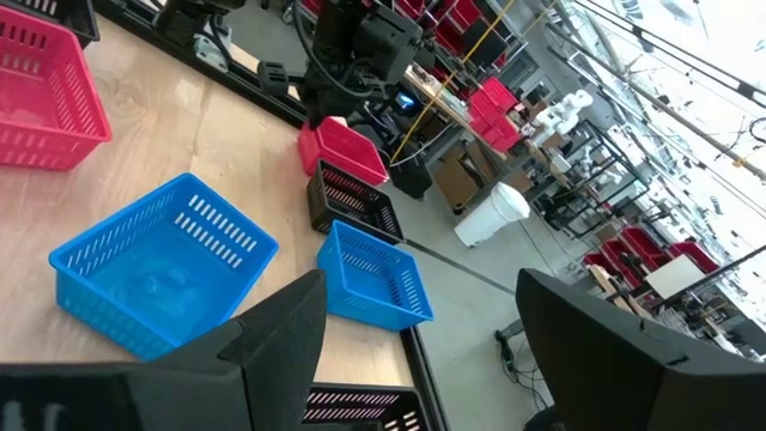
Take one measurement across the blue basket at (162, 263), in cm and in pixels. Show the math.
Real size ≈ 15.3 cm
Opposite edges: (81, 320), (250, 219)
Size in pixels = √((250 - 81)² + (320 - 219)²) = 197 px
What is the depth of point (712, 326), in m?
2.455
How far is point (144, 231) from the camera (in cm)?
34.3
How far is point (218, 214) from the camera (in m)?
0.374
